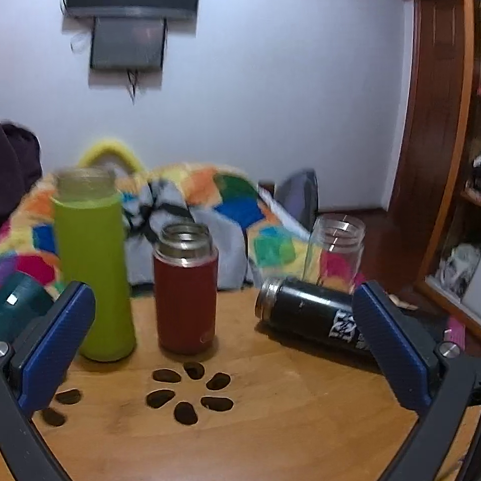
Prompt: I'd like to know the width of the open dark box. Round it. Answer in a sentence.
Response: I can't spot any open dark box.

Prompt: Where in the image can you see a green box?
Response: The camera can't see the green box from here.

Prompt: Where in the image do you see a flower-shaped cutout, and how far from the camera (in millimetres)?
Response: (189, 389), 234 mm

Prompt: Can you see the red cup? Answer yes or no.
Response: Yes.

